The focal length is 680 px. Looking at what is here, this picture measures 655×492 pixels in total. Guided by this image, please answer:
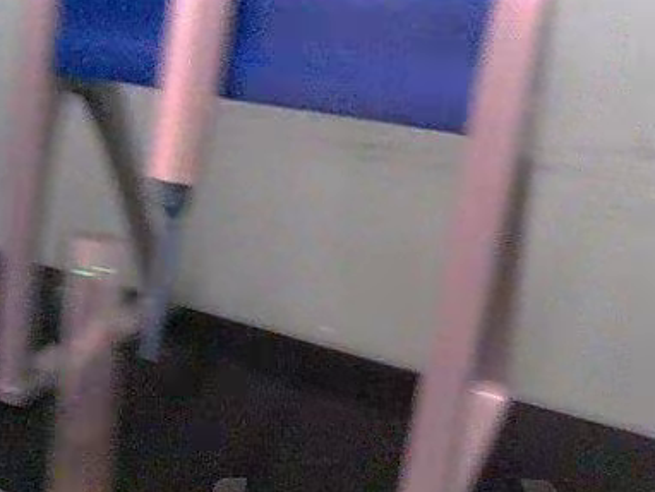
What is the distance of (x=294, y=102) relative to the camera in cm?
34.1

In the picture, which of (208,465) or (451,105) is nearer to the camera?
(451,105)

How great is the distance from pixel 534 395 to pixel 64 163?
1.430 feet

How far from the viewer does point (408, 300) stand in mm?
489

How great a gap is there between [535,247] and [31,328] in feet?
1.080

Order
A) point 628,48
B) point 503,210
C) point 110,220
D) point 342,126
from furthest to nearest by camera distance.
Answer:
point 110,220, point 342,126, point 628,48, point 503,210

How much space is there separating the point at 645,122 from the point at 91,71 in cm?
31.9

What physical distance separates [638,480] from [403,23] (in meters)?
0.294

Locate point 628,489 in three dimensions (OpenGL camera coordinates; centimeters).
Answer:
(17.7, -14.3, -38.0)

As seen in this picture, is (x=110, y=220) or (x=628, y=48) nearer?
(x=628, y=48)

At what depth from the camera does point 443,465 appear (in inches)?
12.41

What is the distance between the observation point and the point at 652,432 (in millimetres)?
431

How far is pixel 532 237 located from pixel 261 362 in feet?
0.699

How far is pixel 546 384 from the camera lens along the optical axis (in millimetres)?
454

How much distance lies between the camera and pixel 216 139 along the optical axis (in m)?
0.519

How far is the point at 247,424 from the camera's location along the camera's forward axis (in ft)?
1.400

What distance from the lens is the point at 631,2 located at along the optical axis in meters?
0.373

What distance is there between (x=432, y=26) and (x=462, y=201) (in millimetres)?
80

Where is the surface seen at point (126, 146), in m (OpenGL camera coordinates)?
(-0.140, 0.069, -0.480)

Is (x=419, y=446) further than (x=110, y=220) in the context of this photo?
No

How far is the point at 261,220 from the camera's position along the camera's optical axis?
52.3cm

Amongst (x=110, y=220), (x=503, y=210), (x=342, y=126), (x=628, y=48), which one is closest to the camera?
(x=503, y=210)

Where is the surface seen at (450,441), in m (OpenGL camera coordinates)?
(0.058, -0.093, -0.313)
